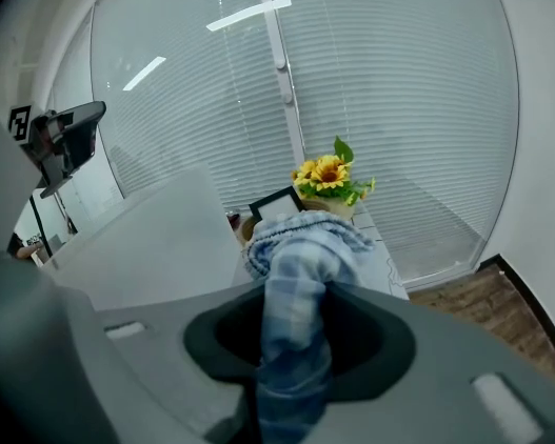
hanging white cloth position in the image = Hanging white cloth not visible.
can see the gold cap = False.
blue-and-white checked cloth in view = True.
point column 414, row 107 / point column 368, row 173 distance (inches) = 11.1
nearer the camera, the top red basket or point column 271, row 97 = Not in frame.
